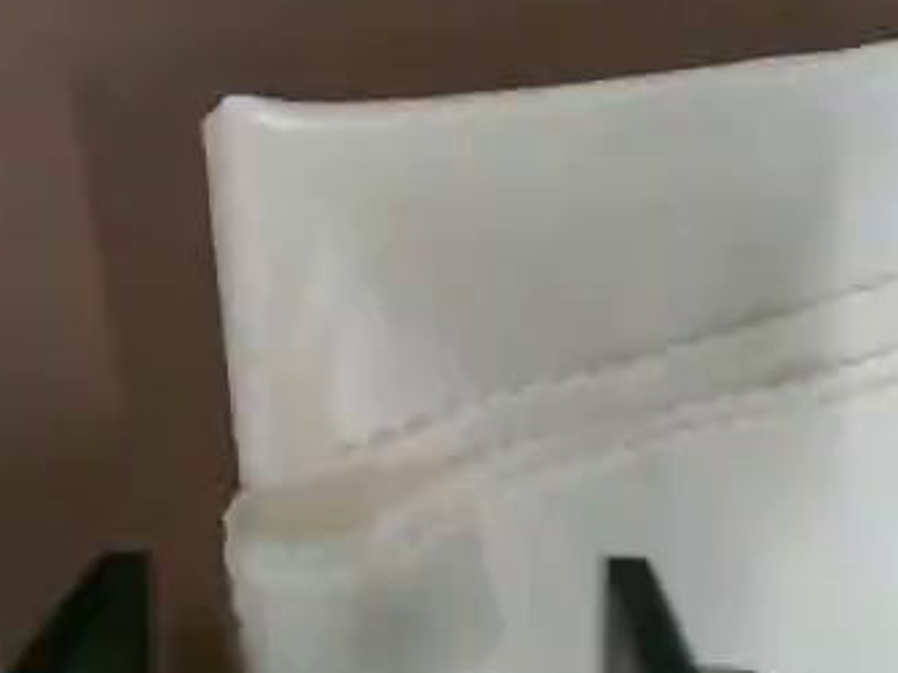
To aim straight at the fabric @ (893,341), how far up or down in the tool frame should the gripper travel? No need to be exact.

up by 1 in

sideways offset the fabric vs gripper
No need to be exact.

right by 4 in

